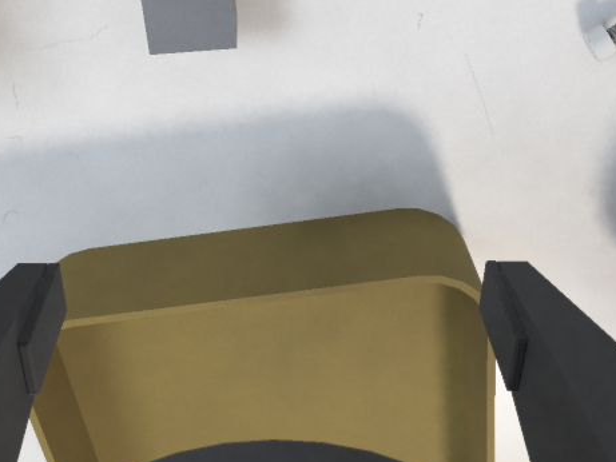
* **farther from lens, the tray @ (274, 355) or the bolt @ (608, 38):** tray
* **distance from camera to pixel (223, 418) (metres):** 0.298
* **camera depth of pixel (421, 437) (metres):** 0.309
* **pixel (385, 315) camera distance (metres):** 0.277
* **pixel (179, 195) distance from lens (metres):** 0.251
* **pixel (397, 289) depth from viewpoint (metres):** 0.272
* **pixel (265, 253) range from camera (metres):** 0.246
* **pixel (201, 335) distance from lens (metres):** 0.277
